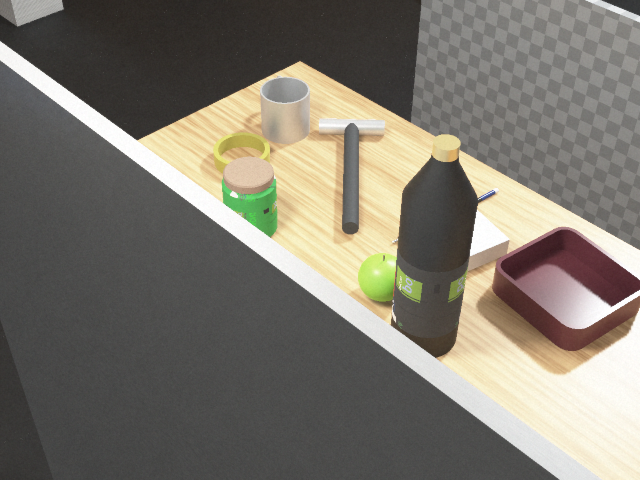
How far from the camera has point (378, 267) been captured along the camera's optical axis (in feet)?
3.976

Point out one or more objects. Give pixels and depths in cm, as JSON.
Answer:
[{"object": "bottle", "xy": [434, 249], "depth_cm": 104.5}, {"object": "jar", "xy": [252, 192], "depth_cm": 127.0}]

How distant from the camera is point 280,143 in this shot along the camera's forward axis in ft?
4.991

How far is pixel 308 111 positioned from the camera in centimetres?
151.1

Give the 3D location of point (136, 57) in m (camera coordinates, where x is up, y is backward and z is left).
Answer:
(0.668, -3.324, 0.672)

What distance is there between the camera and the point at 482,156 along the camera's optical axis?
200.3cm

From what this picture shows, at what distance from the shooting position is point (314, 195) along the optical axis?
1420mm

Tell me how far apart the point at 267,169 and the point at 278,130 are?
22.8cm

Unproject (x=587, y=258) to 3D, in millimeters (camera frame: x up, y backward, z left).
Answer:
(-26, -1294, -381)

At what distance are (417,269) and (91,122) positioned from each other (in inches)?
16.40

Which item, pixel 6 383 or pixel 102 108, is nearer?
pixel 6 383

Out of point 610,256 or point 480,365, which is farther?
point 610,256

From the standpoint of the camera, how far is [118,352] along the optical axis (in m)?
1.135

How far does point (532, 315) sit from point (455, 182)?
0.952 feet

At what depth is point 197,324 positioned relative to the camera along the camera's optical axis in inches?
35.65

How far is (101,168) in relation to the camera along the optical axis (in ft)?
2.950

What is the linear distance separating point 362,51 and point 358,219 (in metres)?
2.126

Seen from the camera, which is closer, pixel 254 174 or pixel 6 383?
pixel 254 174
